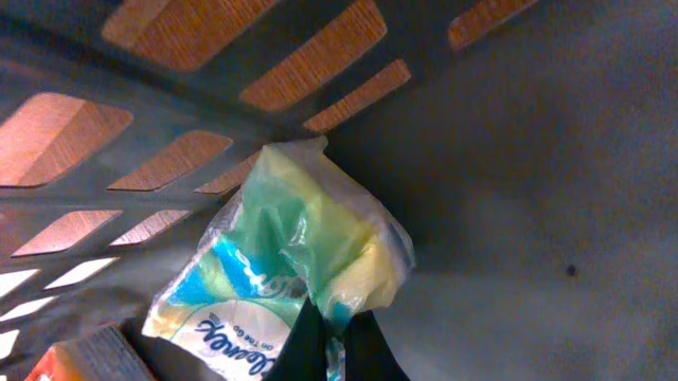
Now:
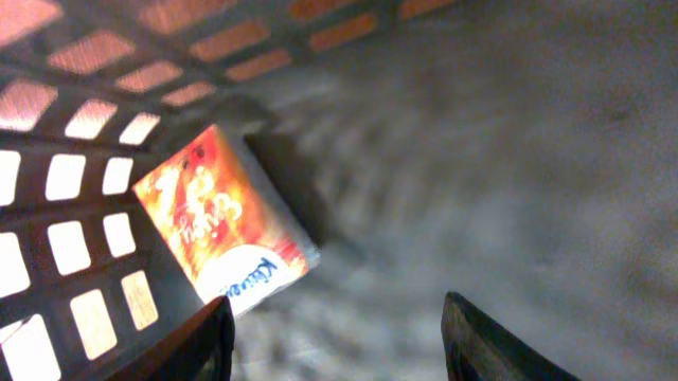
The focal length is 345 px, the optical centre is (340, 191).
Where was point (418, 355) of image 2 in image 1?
out of view
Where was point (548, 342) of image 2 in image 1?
out of view
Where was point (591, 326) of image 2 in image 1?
out of view
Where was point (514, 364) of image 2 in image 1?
on the gripper
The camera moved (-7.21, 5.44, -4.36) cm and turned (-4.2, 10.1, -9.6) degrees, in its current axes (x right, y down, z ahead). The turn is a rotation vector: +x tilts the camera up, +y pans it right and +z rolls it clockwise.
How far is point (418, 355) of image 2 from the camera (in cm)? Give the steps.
Same point in image 1: out of view, so can't triangulate
Depth by eye: about 19.8 cm
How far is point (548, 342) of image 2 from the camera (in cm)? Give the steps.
Same point in image 1: out of view, so can't triangulate
Depth by eye: about 18.4 cm
